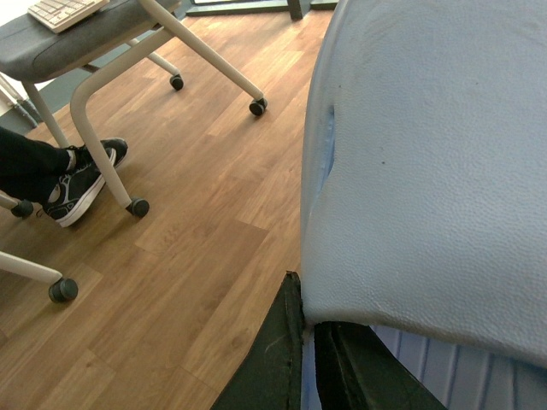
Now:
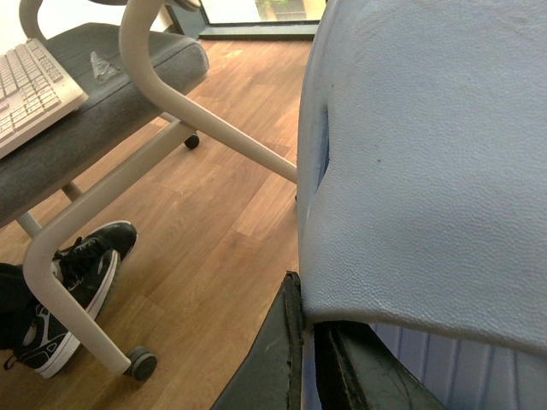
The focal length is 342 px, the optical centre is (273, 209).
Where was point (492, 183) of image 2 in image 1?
moved
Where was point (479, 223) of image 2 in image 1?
moved
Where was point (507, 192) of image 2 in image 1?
moved
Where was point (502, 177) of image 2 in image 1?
moved
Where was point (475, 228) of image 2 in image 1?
moved
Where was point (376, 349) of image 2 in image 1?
on the gripper
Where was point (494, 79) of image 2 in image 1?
moved
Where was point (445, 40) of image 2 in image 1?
moved
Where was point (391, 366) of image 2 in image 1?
on the gripper
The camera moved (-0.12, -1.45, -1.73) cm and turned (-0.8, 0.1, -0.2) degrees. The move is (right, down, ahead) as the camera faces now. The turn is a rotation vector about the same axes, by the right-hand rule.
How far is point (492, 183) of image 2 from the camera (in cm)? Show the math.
Match in image 1: it moved, so can't triangulate
Estimated depth ≈ 5.8 cm
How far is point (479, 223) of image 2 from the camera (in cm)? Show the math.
Match in image 1: it moved, so can't triangulate
Estimated depth ≈ 5.8 cm
